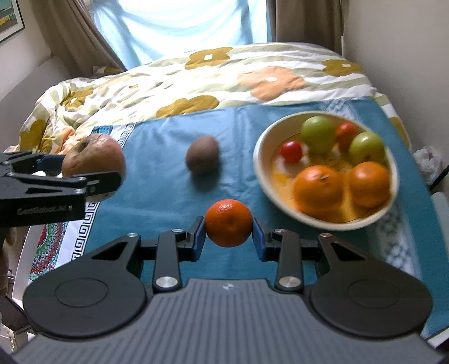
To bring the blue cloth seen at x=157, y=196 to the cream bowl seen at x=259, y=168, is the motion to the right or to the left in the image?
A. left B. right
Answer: B. right
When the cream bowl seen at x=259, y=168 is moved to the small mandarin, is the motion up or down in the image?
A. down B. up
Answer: A. down
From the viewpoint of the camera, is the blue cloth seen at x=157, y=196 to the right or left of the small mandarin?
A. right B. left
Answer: B. left
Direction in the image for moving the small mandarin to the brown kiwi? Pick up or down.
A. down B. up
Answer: B. up
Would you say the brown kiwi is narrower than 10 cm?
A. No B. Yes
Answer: B. Yes
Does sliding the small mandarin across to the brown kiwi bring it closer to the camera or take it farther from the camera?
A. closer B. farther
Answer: B. farther
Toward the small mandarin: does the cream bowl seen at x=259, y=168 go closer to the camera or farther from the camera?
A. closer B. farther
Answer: A. closer
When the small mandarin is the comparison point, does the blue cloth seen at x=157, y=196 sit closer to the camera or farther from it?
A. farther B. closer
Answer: A. farther
